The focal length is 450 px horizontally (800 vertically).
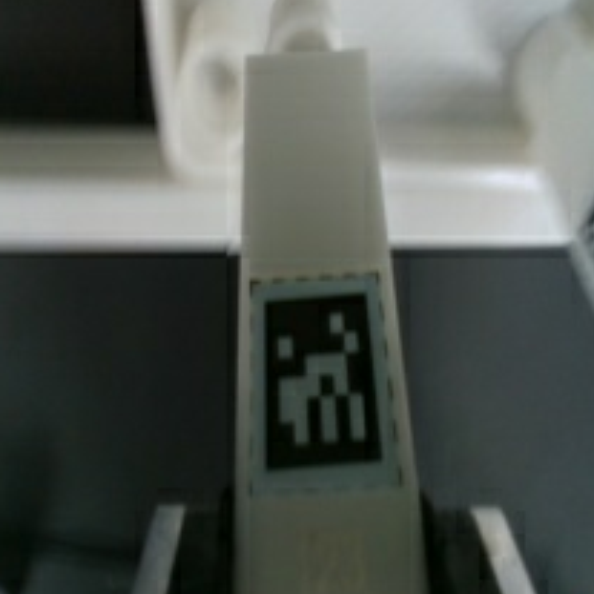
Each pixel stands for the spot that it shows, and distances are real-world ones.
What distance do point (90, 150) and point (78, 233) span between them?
0.026 meters

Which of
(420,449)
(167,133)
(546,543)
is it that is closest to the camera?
(167,133)

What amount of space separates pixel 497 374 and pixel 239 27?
0.225 m

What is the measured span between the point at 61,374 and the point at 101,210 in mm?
109

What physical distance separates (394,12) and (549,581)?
38.2cm

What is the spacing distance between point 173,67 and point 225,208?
4.3 cm

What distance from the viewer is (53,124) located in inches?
8.94

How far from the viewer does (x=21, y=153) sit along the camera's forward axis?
0.748 feet

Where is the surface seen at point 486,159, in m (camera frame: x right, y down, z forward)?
(0.098, -0.040, 0.235)

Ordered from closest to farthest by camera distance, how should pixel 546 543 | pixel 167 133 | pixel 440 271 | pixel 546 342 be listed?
1. pixel 167 133
2. pixel 440 271
3. pixel 546 342
4. pixel 546 543

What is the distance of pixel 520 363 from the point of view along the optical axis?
1.038ft

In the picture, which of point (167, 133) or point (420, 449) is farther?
point (420, 449)

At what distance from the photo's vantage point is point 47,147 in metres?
0.228

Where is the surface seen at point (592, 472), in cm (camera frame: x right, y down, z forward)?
(24.4, 8.1, 37.3)

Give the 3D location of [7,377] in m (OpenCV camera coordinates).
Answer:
(-0.188, 0.029, 0.296)

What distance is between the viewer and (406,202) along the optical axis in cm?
22.7

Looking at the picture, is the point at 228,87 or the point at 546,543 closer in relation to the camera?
the point at 228,87

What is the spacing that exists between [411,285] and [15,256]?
0.233 meters

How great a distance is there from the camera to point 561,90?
21.6 cm

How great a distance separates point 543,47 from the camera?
0.728 ft

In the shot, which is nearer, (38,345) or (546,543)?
(38,345)

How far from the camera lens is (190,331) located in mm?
286

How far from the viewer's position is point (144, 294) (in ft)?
0.895
